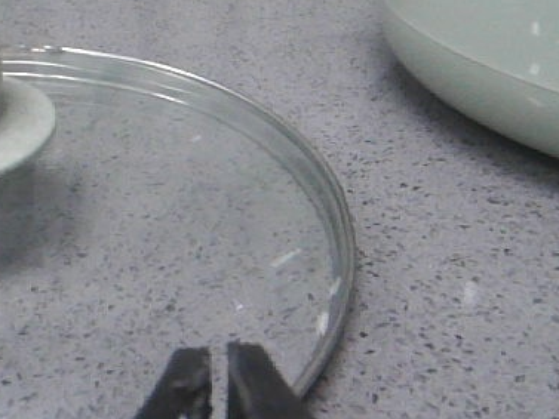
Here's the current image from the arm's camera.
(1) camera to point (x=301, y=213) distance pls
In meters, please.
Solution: About 0.240 m
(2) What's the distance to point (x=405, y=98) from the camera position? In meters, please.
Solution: About 0.323 m
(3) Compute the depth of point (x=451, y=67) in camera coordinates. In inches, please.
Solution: About 10.6 in
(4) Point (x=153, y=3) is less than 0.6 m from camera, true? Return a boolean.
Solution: True
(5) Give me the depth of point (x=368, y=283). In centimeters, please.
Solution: About 21.6 cm
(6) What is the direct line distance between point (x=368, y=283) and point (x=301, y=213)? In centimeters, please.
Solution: About 3.7 cm
